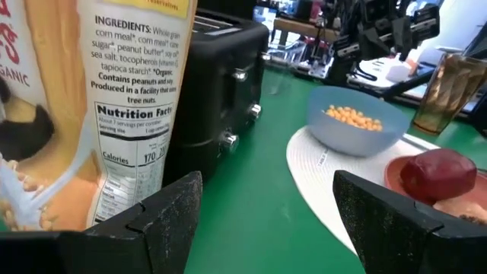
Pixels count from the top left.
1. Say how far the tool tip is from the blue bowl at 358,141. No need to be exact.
Around 0.31 metres.
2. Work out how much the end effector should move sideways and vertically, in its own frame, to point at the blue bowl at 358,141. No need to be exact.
Right: 0.16 metres; down: 0.08 metres.
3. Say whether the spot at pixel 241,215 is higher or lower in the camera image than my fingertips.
Lower.
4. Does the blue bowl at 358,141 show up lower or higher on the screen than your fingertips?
Higher.
